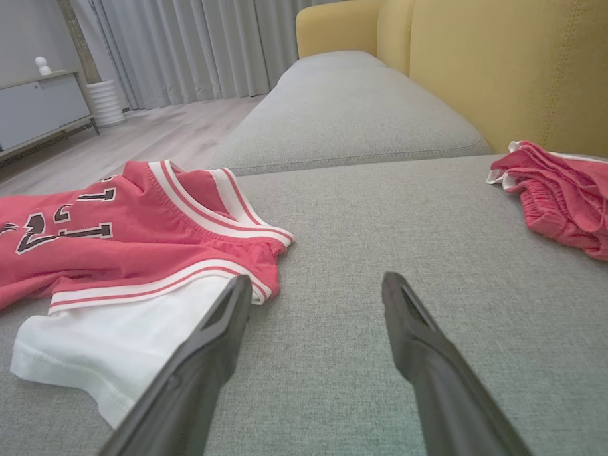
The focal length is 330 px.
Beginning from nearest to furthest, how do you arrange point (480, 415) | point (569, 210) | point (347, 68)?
1. point (480, 415)
2. point (569, 210)
3. point (347, 68)

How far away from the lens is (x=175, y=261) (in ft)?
0.759

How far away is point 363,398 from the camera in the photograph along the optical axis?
0.153m

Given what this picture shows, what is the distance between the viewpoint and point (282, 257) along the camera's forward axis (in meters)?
0.249

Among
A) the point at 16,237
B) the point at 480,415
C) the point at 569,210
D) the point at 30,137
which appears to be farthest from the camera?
the point at 30,137

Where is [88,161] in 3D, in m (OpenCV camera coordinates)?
(-1.380, -0.426, 2.148)

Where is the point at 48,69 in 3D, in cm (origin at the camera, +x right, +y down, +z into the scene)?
(-196.7, -121.9, 259.4)

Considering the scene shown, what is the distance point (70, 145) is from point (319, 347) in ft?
10.420

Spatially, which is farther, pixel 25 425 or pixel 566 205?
pixel 566 205

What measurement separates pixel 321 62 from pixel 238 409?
6.505 ft

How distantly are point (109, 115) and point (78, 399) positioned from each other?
3.490m

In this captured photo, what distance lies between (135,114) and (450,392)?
4103mm

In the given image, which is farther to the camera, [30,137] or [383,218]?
[30,137]

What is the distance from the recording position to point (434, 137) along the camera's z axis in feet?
1.924

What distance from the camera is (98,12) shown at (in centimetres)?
330.5

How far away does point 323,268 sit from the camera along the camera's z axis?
0.767 feet

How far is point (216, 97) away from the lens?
12.057 ft

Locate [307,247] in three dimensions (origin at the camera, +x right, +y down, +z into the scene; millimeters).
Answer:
(3, 16, 258)

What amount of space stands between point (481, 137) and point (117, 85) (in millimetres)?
4008

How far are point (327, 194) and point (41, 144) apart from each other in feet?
10.489

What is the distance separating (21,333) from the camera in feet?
0.628

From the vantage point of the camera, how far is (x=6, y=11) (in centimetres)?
235.6

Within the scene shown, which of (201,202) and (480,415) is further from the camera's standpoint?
(201,202)
